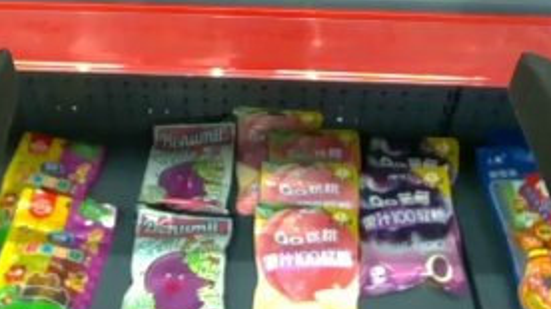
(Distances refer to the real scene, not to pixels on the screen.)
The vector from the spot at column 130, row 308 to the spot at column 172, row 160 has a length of 20 cm.
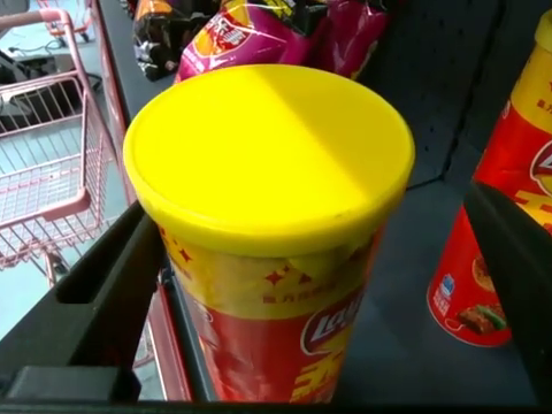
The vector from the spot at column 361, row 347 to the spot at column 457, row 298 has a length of 8 cm.
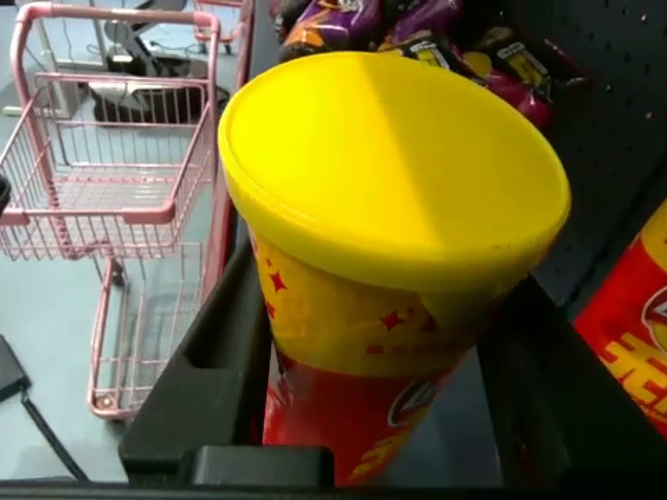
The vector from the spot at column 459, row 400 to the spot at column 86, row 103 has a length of 263 cm.
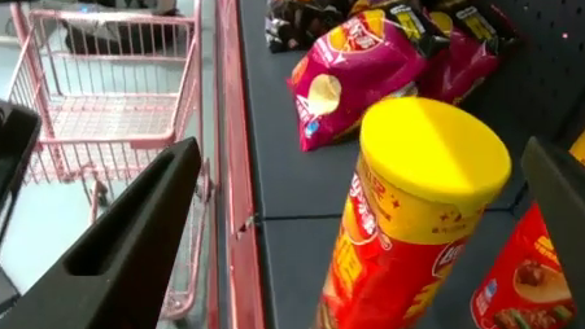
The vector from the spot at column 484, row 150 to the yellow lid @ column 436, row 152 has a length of 2 cm.
